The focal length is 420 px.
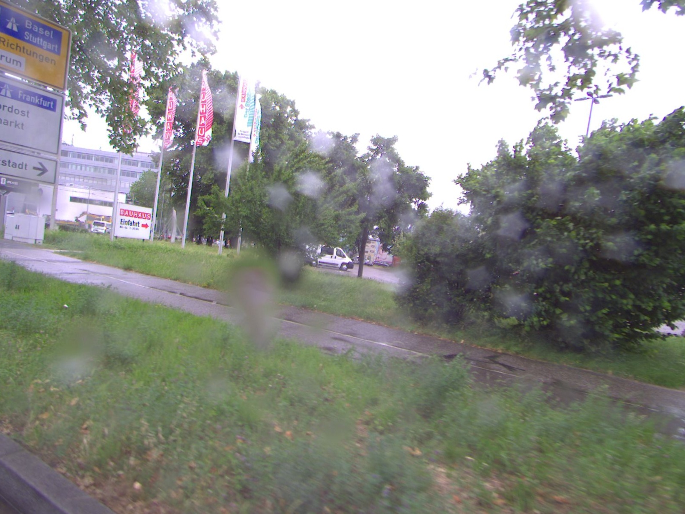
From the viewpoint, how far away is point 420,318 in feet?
35.2

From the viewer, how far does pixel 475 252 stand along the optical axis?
979cm

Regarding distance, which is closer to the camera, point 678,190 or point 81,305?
point 81,305

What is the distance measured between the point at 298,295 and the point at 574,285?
7278 millimetres

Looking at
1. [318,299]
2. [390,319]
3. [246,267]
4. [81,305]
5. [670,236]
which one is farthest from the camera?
[246,267]

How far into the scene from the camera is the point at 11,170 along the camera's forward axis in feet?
25.1

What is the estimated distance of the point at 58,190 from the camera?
818cm

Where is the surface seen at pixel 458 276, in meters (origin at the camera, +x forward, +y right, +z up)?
(10.15, 2.78, -0.45)

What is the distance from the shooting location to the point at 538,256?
878 cm

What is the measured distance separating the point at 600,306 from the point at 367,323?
4.83 m

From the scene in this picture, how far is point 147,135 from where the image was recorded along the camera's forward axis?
8.82 m

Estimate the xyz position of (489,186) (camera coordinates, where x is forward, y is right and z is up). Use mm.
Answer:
(9667, 3338, 1532)

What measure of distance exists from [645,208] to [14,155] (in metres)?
11.2

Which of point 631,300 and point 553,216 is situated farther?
point 553,216

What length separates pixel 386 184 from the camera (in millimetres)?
19496

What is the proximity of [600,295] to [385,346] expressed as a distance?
12.9 ft

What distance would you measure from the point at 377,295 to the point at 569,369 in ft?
22.3

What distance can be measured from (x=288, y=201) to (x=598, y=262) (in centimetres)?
784

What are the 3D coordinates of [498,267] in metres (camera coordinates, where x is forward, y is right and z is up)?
(10.27, 3.78, -0.24)

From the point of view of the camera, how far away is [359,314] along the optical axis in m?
10.6

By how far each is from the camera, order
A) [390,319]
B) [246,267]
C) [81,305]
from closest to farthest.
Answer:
[81,305] < [390,319] < [246,267]

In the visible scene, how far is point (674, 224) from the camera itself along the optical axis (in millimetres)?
7765

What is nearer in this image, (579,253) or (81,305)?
(81,305)
